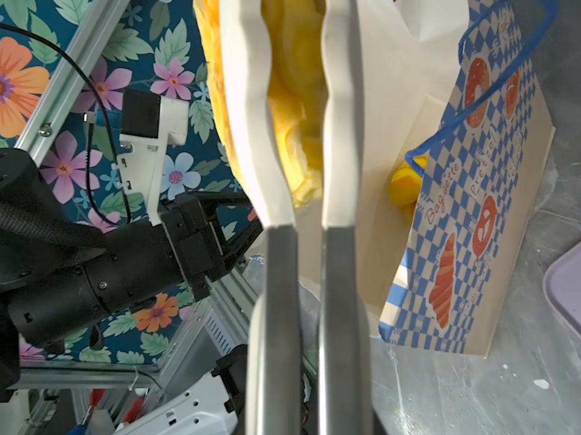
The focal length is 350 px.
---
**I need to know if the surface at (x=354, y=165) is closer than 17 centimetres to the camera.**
Yes

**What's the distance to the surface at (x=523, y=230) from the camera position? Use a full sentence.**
The surface at (x=523, y=230) appears at a camera distance of 40.4 centimetres.

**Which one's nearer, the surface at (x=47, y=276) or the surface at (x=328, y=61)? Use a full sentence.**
Weighing the surface at (x=47, y=276) against the surface at (x=328, y=61) for camera distance, the nearer is the surface at (x=328, y=61).

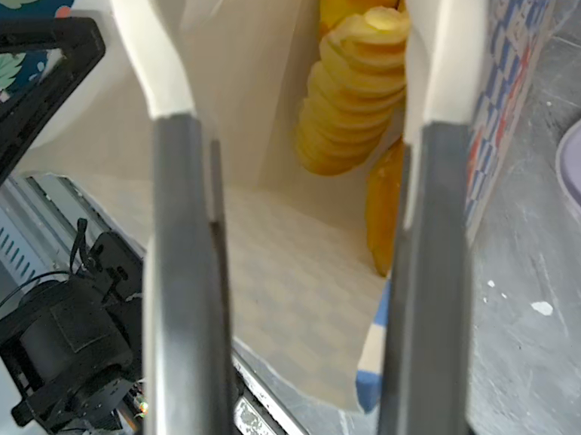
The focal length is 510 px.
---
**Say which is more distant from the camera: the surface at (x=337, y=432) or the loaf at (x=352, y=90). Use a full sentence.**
Of the surface at (x=337, y=432) and the loaf at (x=352, y=90), the one sitting further away is the surface at (x=337, y=432).

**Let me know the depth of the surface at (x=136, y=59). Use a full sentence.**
The z-distance from the camera to the surface at (x=136, y=59) is 7.1 centimetres.

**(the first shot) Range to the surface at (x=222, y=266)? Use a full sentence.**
Relative to the camera, the surface at (x=222, y=266) sits at a depth of 29.2 centimetres.

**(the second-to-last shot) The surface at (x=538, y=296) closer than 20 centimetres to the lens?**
No

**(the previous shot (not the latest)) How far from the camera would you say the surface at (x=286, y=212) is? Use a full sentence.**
The surface at (x=286, y=212) has a depth from the camera of 7.6 centimetres.

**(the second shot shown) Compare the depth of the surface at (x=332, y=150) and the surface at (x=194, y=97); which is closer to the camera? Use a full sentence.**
Weighing the surface at (x=332, y=150) against the surface at (x=194, y=97) for camera distance, the nearer is the surface at (x=194, y=97).

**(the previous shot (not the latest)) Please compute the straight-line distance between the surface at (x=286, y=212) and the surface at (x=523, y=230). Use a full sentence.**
Measured in 3D, the distance from the surface at (x=286, y=212) to the surface at (x=523, y=230) is 42.8 centimetres.

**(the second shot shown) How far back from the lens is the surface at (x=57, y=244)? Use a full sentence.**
The distance from the camera to the surface at (x=57, y=244) is 54.9 centimetres.

